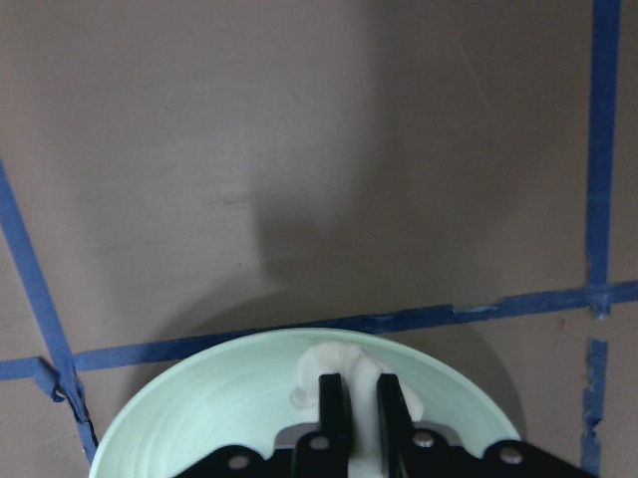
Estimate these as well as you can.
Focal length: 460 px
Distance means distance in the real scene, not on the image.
Let me check the distance from the spot at 428,410 to the spot at 91,228. -> 16.5 centimeters
Distance of the spot at 300,276 from the lens? -> 19.5 centimeters
Give the depth of the spot at 588,355 relative to the camera. -> 20.7 centimeters
camera to the spot at 332,257 distance pls -> 19.3 centimeters
